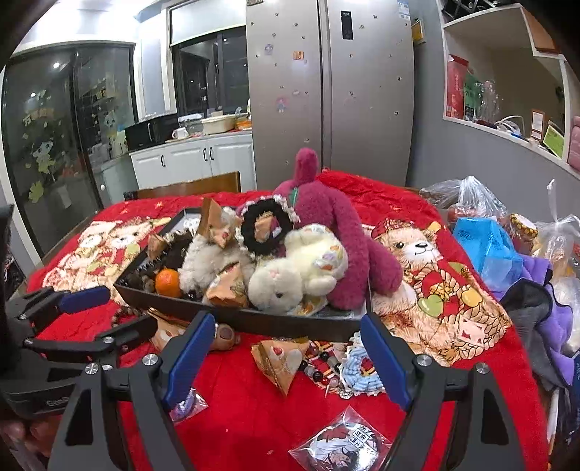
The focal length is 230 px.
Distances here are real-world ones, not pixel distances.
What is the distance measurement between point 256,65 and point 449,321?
1300 millimetres

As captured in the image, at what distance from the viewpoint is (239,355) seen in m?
0.194

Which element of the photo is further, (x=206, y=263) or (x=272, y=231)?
(x=272, y=231)

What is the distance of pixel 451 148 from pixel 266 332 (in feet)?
3.405

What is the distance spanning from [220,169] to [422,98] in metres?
1.533

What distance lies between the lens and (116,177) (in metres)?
1.709

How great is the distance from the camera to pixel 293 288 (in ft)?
0.662

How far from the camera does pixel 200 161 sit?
5.533 feet

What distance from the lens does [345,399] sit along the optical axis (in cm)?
15.2

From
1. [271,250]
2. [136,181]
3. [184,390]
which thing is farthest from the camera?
[136,181]

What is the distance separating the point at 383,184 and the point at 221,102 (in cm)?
196.4

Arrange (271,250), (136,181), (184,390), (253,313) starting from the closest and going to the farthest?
(184,390) → (253,313) → (271,250) → (136,181)

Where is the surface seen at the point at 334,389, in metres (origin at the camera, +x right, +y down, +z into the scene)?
(0.040, 0.134, 0.162)

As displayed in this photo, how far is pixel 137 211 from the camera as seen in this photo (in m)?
0.495

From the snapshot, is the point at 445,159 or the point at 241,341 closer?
the point at 241,341

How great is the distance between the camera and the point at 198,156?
1665 millimetres

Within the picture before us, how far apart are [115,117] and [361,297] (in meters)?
2.473

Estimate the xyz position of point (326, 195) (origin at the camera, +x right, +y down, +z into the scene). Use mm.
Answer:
(43, -47, 259)

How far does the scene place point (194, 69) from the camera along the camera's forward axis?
1.653 m

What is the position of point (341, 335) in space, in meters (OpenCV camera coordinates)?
(0.050, 0.095, 0.196)

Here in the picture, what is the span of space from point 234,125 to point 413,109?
1404 mm

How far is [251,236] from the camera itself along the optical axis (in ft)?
0.735

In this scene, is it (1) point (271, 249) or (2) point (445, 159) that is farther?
(2) point (445, 159)
